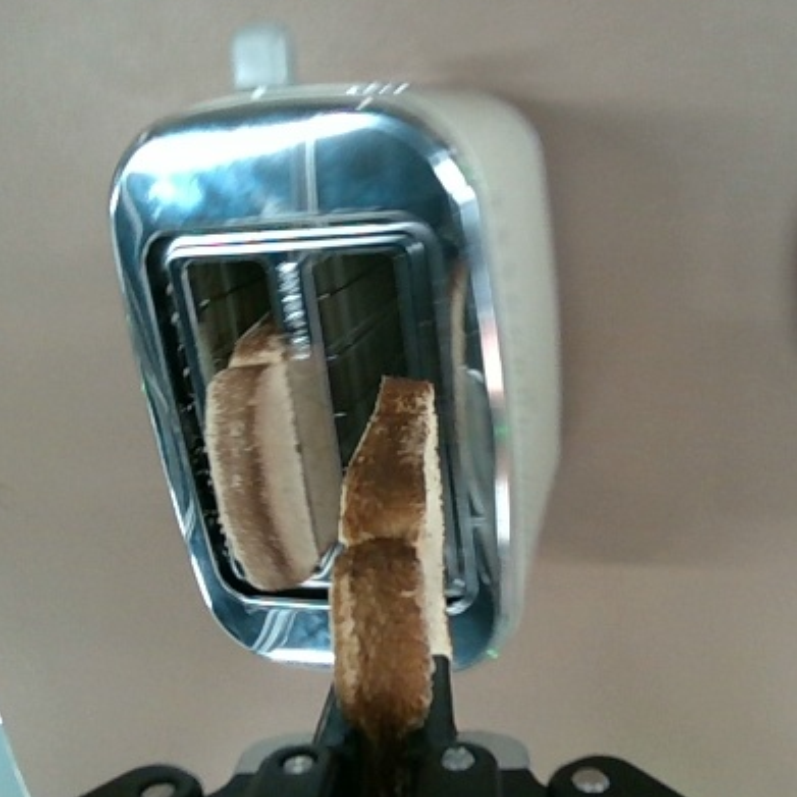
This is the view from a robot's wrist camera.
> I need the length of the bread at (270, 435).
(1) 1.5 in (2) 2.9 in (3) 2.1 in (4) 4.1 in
(4)
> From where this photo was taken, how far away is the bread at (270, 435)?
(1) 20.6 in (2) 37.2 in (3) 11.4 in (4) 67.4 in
(3)
